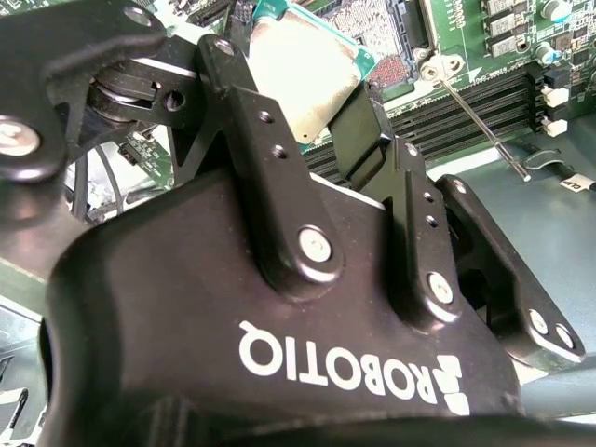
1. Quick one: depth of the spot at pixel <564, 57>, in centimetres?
Seen from the camera, the spot at pixel <564, 57> lies at a depth of 18.1 centimetres.
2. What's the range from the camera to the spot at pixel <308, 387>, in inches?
Looking through the camera, the spot at pixel <308, 387> is about 2.4 inches away.
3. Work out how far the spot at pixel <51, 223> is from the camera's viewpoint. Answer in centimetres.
The range from the camera to the spot at pixel <51, 223> is 6.2 centimetres.
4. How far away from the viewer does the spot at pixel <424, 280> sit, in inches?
From the viewpoint of this photo, the spot at pixel <424, 280> is 3.1 inches away.
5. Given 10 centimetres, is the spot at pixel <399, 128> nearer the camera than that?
no
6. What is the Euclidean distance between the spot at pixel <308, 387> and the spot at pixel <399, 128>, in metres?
As the crow flies, the spot at pixel <308, 387> to the spot at pixel <399, 128> is 0.181 metres.
